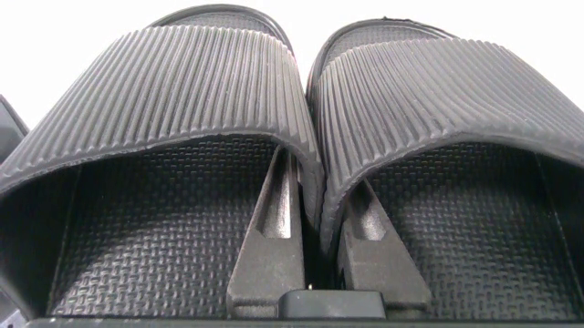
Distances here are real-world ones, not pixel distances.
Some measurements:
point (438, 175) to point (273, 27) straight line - 103 mm
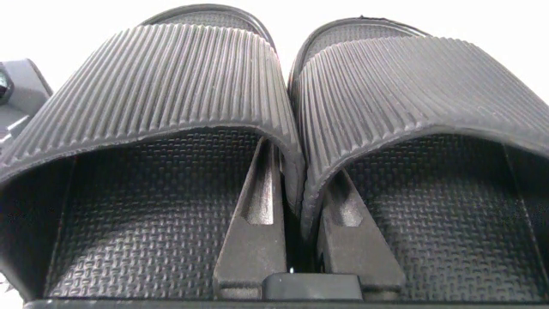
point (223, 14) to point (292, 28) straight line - 416 mm
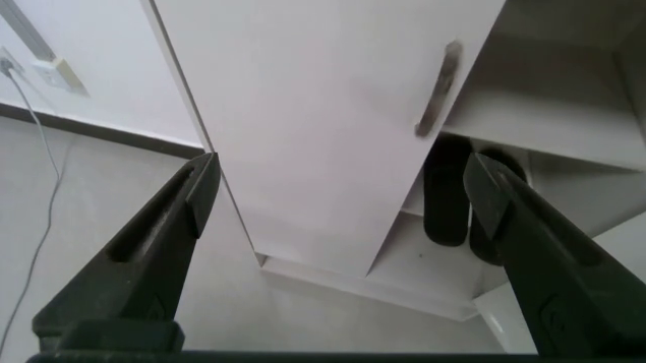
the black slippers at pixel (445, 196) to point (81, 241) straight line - 968 mm
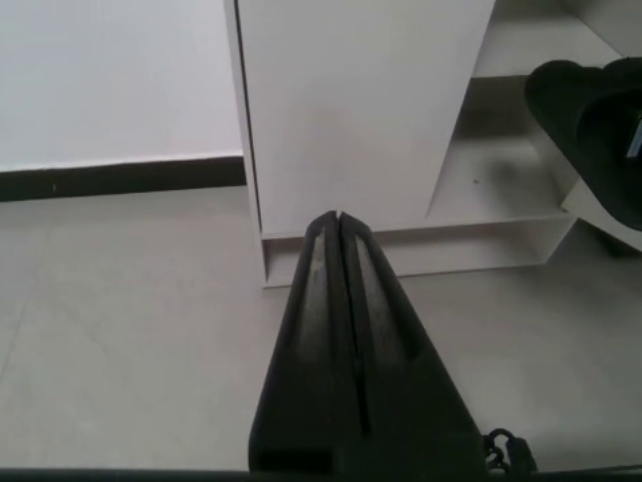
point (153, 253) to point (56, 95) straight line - 319 mm
